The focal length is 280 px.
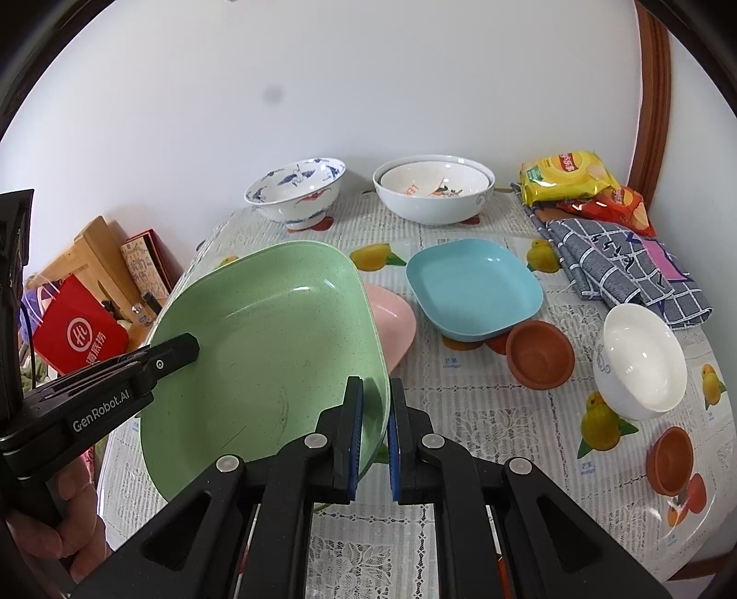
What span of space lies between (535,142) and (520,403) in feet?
1.66

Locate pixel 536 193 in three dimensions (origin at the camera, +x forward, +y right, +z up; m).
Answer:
(0.390, 0.272, 0.202)

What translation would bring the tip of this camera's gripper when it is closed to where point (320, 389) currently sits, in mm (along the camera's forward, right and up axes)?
(11, -29, -2)

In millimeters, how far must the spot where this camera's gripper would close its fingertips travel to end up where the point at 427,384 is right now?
137

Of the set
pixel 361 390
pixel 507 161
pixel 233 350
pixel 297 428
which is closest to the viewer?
pixel 361 390

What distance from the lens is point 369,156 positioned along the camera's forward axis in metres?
0.49

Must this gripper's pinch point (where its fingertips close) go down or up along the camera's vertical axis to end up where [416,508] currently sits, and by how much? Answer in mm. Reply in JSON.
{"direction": "down", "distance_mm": 116}

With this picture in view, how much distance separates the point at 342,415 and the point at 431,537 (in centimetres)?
16.4

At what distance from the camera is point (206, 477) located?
0.06 m

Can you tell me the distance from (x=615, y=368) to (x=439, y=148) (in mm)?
477

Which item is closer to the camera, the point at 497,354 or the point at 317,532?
the point at 317,532

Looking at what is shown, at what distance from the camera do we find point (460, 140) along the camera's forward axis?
1.480ft

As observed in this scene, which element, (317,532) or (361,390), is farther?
(317,532)

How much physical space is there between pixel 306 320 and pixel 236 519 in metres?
0.12

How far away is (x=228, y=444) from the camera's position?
0.13m

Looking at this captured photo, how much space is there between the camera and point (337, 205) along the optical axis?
1.667ft

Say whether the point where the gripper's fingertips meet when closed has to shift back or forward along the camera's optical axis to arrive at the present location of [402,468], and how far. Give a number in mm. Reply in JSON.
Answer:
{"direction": "back", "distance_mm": 60}

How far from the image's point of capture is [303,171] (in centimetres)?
49.1

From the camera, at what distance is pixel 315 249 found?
16.1 centimetres

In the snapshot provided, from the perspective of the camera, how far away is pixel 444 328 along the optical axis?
0.26 meters

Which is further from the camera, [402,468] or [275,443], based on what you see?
[275,443]

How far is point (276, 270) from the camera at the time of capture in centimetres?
17.0

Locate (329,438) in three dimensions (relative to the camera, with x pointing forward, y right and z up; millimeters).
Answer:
(81, -14, -38)

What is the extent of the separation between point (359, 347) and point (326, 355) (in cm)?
2.1

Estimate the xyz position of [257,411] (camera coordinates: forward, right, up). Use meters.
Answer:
(0.142, -0.065, -0.054)

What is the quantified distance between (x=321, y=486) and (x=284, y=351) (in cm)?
10.4

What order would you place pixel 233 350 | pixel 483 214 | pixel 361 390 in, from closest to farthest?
pixel 361 390 → pixel 233 350 → pixel 483 214
